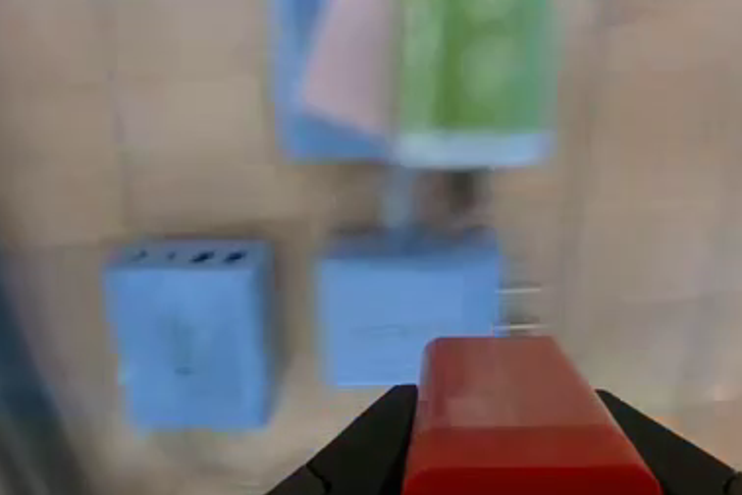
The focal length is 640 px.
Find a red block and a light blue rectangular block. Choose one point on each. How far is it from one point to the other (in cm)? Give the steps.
Red block: pixel (530, 488), depth ≈ 6.6 cm
Light blue rectangular block: pixel (185, 285), depth ≈ 18.8 cm
Gap in the image plane ≈ 8.8 cm
Depth gap = 18.8 − 6.6 = 12.2 cm
Total distance = √(gap in the image plane² + depth gap²) = √(8.8² + 12.2²) = 15.0 cm
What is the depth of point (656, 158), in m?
0.212
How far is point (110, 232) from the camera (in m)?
0.211
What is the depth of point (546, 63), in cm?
11.6
